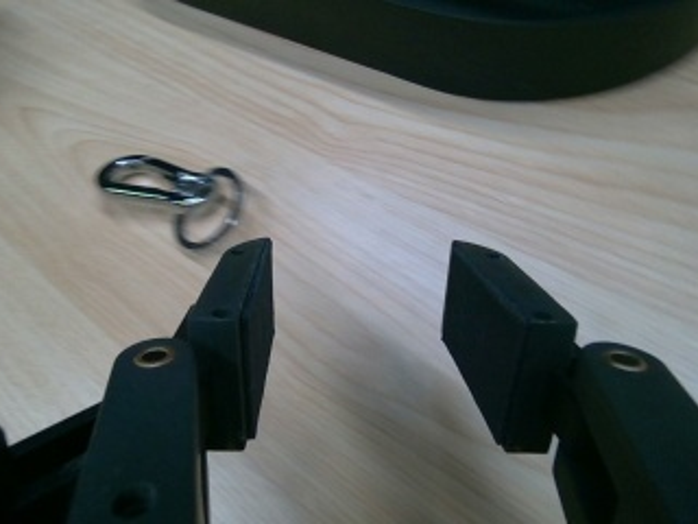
**I want the depth gap: how far behind pixel x=683, y=162 is pixel x=46, y=51 (m)?**
0.084 m

**Need depth of pixel x=162, y=118 from the camera. (Unit: m)**
0.191 m

**how far away is pixel x=448, y=149 from the camera in this shot
(Unit: m)**
0.162 m

**Judge whether pixel x=51, y=234 lies more than 0.08 m away from the camera.**
yep

